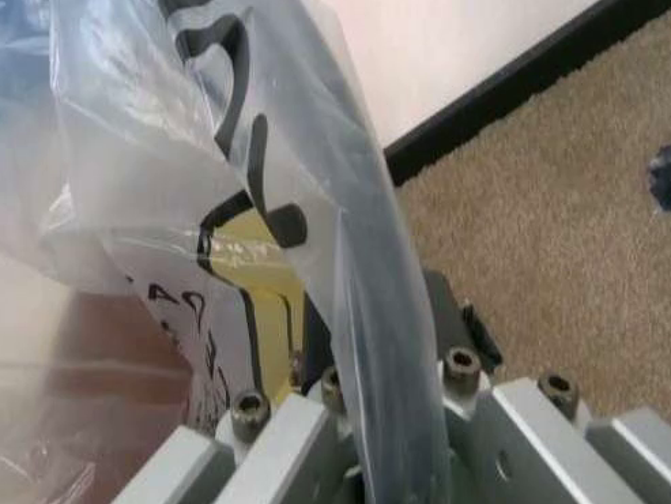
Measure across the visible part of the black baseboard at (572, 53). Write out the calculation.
True size: about 4.5 cm
Edges: (558, 30), (581, 66)
Apparent size = sqrt((581 - 558)^2 + (66 - 30)^2) = 43 px
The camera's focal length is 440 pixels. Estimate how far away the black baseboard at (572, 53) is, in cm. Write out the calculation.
Distance = focal length * true size / apparent size = 440 * 4.5 / 43 = 46.0 cm
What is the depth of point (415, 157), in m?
0.512
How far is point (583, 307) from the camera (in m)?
0.396
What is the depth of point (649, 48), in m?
0.445
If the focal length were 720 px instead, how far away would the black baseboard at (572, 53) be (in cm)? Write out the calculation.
Distance = focal length * true size / apparent size = 720 * 4.5 / 43 = 75.3 cm
